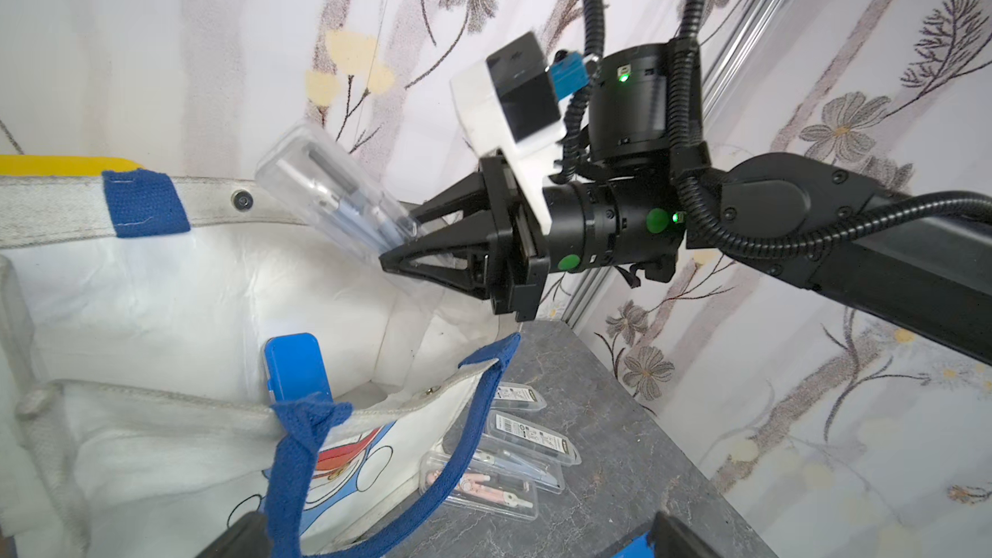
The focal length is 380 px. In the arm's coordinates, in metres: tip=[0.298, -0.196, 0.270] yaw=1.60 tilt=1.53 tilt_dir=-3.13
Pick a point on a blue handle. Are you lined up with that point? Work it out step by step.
Blue handle: at (296, 478)
Where the gripper would land, going straight down: below the picture
Gap right in the picture ~ -0.045 m
Gap up in the picture ~ 0.048 m
Picture right, in the arm's axes = (cos(yaw), sin(yaw)) = (cos(1.60), sin(1.60)) = (-0.029, 1.000)
Picture up, in the arm's axes = (-sin(yaw), cos(yaw)) = (-1.000, -0.029)
Move = gap right * picture right + gap up * picture up = -0.045 * (-0.029, 1.000) + 0.048 * (-1.000, -0.029) = (-0.047, -0.046) m
New position = tip + move = (0.298, -0.196) + (-0.047, -0.046) = (0.251, -0.242) m
Distance to move = sqrt((-0.047)**2 + (-0.046)**2) = 0.066 m
Lined up (within 0.02 m)? 0.066 >= 0.02, so no
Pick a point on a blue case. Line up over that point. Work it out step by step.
Blue case: at (296, 367)
Where the gripper would land, going straight down: below the picture
Gap right in the picture ~ -0.088 m
Gap up in the picture ~ 0.218 m
Picture right, in the arm's axes = (cos(yaw), sin(yaw)) = (cos(1.60), sin(1.60)) = (-0.029, 1.000)
Picture up, in the arm's axes = (-sin(yaw), cos(yaw)) = (-1.000, -0.029)
Move = gap right * picture right + gap up * picture up = -0.088 * (-0.029, 1.000) + 0.218 * (-1.000, -0.029) = (-0.215, -0.094) m
New position = tip + move = (0.298, -0.196) + (-0.215, -0.094) = (0.083, -0.290) m
Distance to move = sqrt((-0.215)**2 + (-0.094)**2) = 0.235 m
Already lined up (within 0.02 m)? 0.235 >= 0.02, so no
